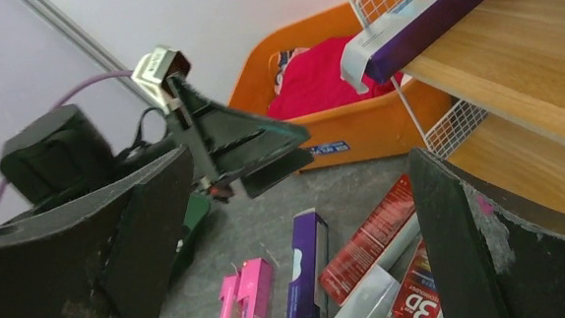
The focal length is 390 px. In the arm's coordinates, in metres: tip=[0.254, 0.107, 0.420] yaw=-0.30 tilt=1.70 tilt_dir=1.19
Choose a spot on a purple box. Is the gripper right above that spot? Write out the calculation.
Purple box: pixel (307, 303)
Where the gripper would land: (431, 295)
Error right in the picture ~ -0.214 m
Error up in the picture ~ 0.107 m (measured in the arm's xy plane; from this camera angle, the point appears below the landing spot)
Picture right, in the arm's axes = (cos(yaw), sin(yaw)) = (cos(-0.30), sin(-0.30)) = (0.955, -0.296)
Picture up, in the arm's axes = (-sin(yaw), cos(yaw)) = (0.296, 0.955)
Move = error right * picture right + error up * picture up = -0.214 * (0.955, -0.296) + 0.107 * (0.296, 0.955) = (-0.173, 0.166) m
Goal = tip + move = (0.254, 0.107) + (-0.173, 0.166) = (0.081, 0.273) m
Distance to move = sqrt((-0.173)**2 + 0.166**2) = 0.240 m
Lined up (within 0.02 m)? 0.240 >= 0.02, so no
